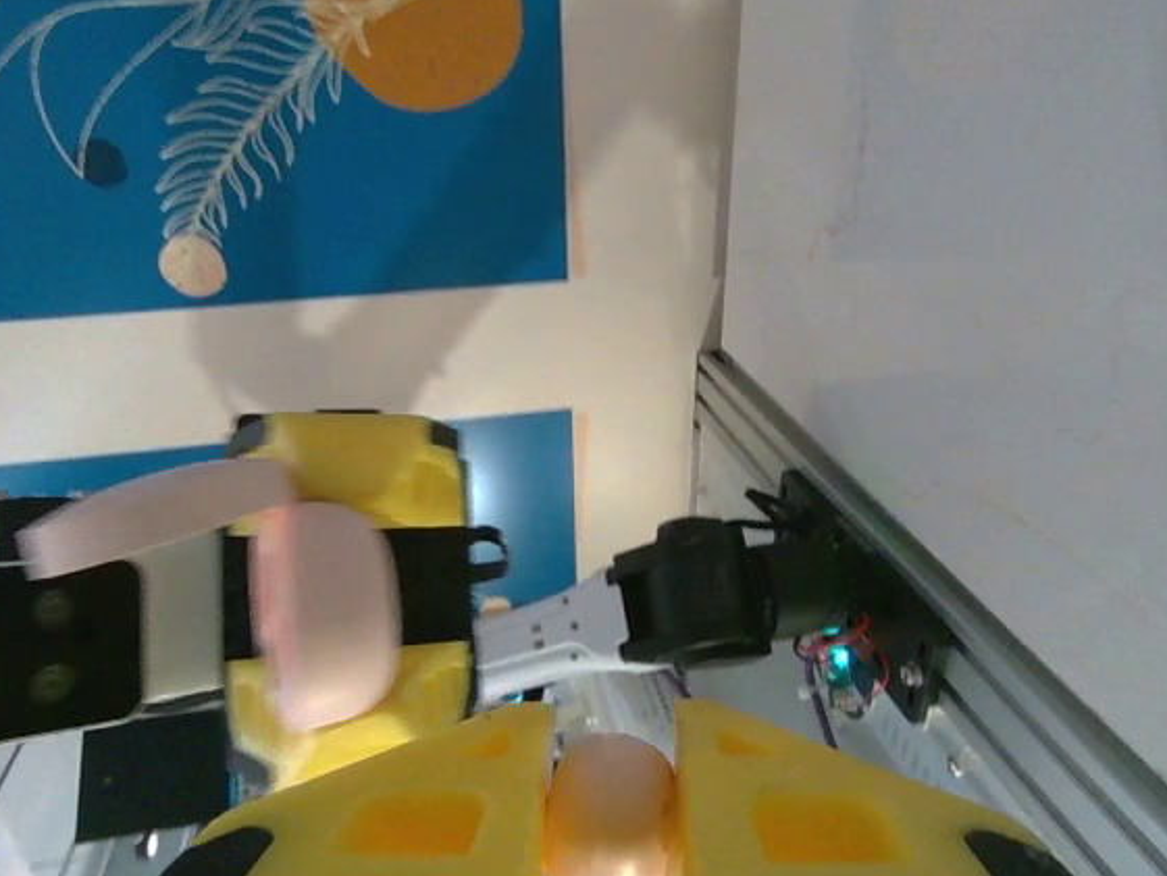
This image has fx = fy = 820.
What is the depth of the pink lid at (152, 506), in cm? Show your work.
Physical span ≈ 1.2 cm
Edge pixels: (143, 476), (164, 544)
Span in the image = √((164 - 143)² + (544 - 476)²) = 71 px
Distance = focal length × physical span / span in the image = 820 × 1.2 / 71 = 13.9 cm
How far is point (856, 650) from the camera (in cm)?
51.6
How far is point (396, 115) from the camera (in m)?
0.640
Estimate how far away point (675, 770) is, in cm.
8.5
